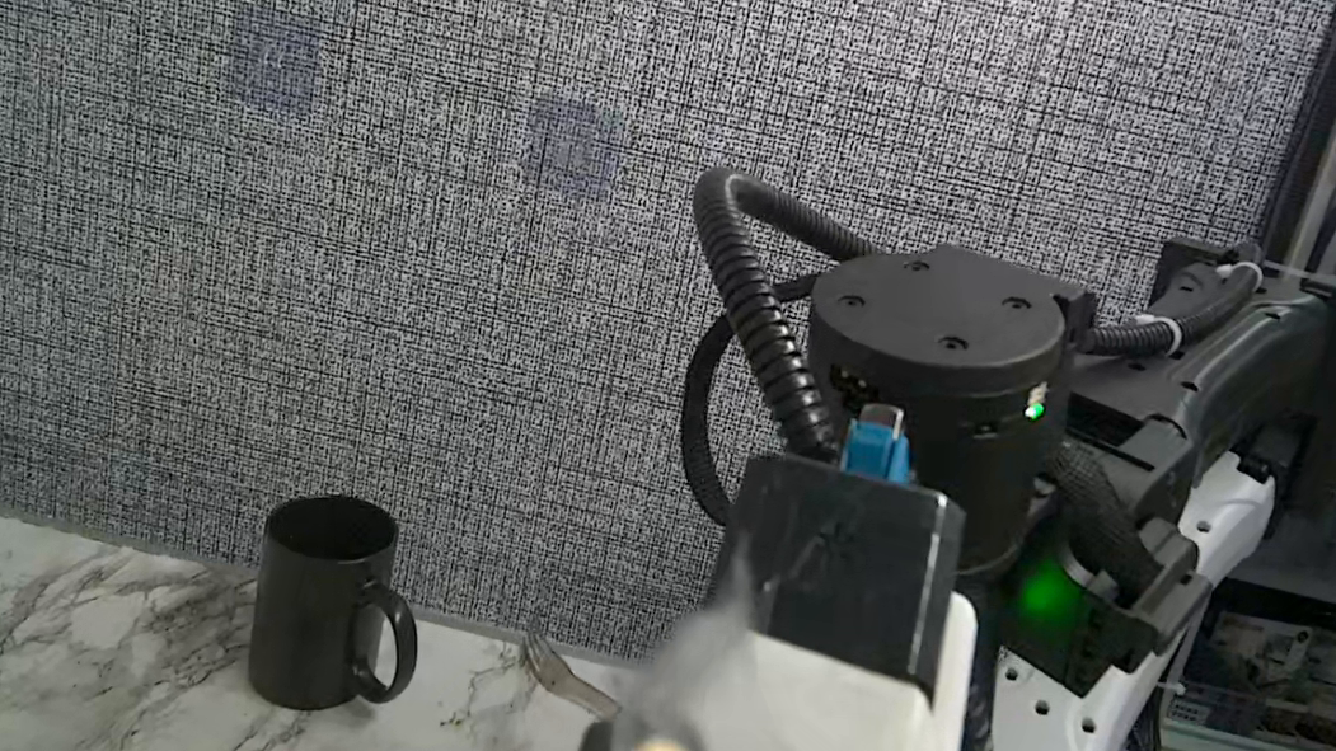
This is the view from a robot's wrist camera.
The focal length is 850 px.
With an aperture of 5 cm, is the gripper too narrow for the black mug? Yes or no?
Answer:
yes
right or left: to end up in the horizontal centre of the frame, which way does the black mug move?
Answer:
right
